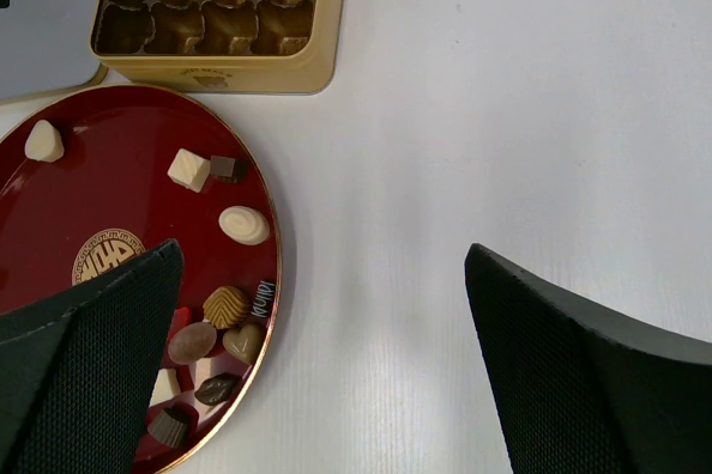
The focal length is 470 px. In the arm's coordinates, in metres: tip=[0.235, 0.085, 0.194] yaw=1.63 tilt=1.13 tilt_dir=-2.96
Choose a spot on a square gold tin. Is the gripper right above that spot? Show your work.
Square gold tin: pixel (225, 8)
Spot straight below the gripper: (392, 285)
Offset right in the image: about -0.113 m
Offset up in the image: about 0.201 m
Image right, in the arm's axes = (cos(yaw), sin(yaw)) = (cos(1.63), sin(1.63)) = (-0.059, 0.998)
Image up, in the arm's axes = (-sin(yaw), cos(yaw)) = (-0.998, -0.059)
Move = offset right * image right + offset up * image up = -0.113 * (-0.059, 0.998) + 0.201 * (-0.998, -0.059) = (-0.194, -0.125) m
New position = tip + move = (0.235, 0.085) + (-0.194, -0.125) = (0.041, -0.040) m
Distance to move = sqrt((-0.194)^2 + (-0.125)^2) = 0.231 m
Lined up (within 0.02 m)? 0.231 >= 0.02, so no
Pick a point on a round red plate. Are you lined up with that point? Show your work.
Round red plate: pixel (23, 218)
Spot straight below the gripper: (392, 285)
Offset right in the image: about -0.314 m
Offset up in the image: about 0.057 m
Image right, in the arm's axes = (cos(yaw), sin(yaw)) = (cos(1.63), sin(1.63)) = (-0.059, 0.998)
Image up, in the arm's axes = (-sin(yaw), cos(yaw)) = (-0.998, -0.059)
Move = offset right * image right + offset up * image up = -0.314 * (-0.059, 0.998) + 0.057 * (-0.998, -0.059) = (-0.038, -0.317) m
New position = tip + move = (0.235, 0.085) + (-0.038, -0.317) = (0.197, -0.232) m
Distance to move = sqrt((-0.038)^2 + (-0.317)^2) = 0.319 m
Lined up (within 0.02 m)? 0.319 >= 0.02, so no
